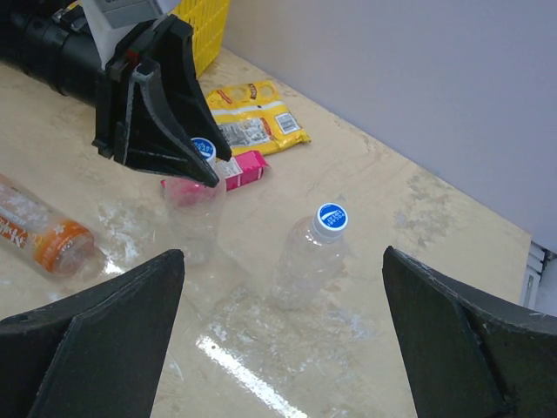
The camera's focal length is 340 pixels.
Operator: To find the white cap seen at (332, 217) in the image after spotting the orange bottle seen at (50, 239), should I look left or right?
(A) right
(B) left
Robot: A
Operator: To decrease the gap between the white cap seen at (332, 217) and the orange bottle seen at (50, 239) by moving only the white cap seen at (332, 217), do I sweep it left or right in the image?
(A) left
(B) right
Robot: A
